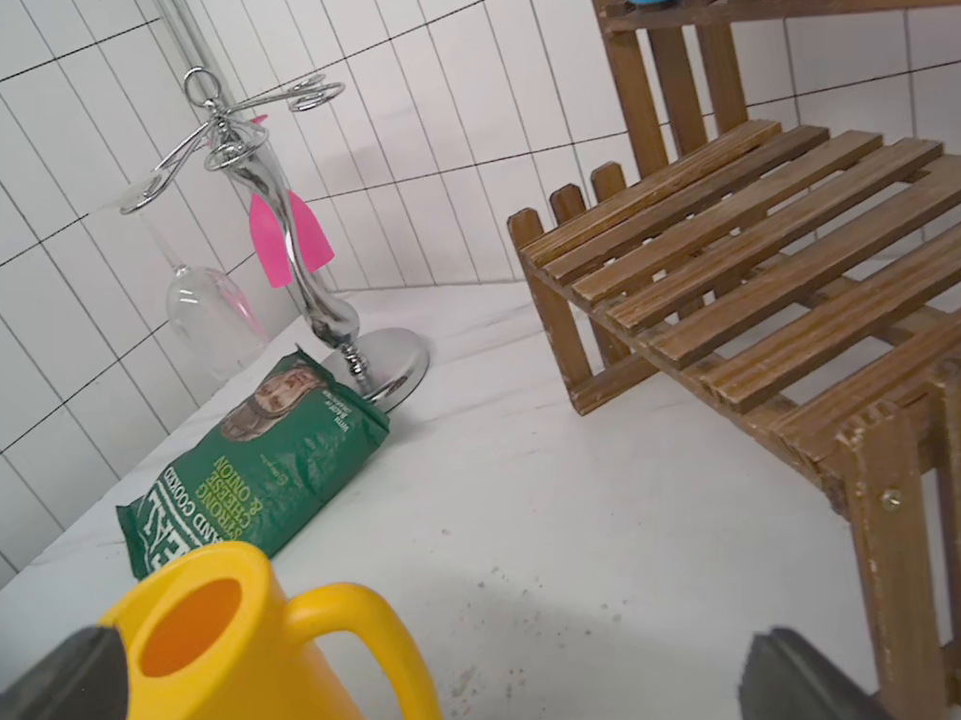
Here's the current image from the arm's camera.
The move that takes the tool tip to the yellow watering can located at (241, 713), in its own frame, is 65 millimeters left, 121 millimeters down and 68 millimeters forward.
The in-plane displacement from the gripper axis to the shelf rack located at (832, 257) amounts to 194 millimeters right and 37 millimeters down.
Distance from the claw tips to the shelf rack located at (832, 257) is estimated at 302 millimeters.
